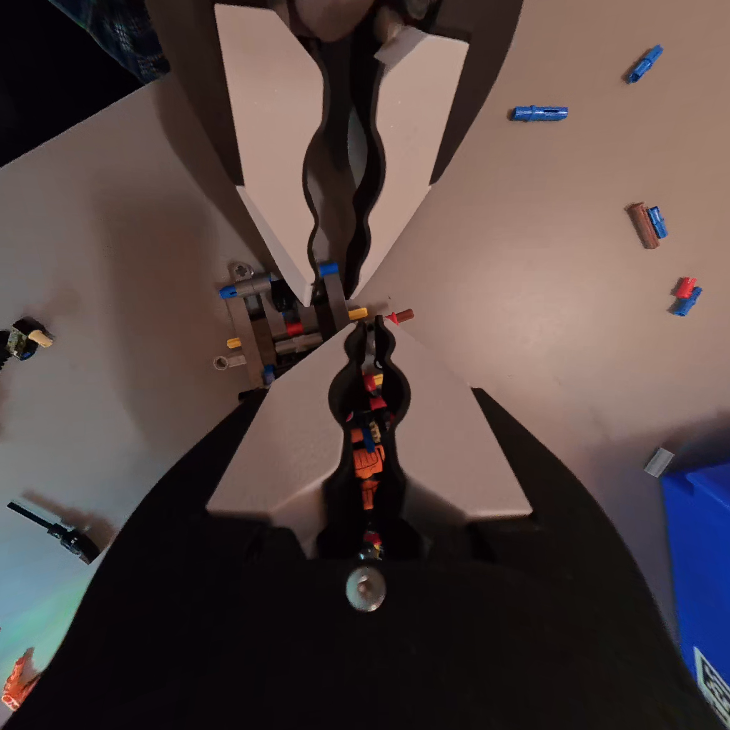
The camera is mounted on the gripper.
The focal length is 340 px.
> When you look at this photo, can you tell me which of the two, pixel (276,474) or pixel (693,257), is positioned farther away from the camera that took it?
pixel (693,257)
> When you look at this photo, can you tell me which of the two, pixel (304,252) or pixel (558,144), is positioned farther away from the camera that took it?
pixel (558,144)
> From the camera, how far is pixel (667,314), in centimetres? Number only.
17.5
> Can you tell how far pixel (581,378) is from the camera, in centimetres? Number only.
18.5
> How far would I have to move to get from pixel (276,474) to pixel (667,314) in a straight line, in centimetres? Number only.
21.2
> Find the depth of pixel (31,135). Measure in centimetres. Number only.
16.2
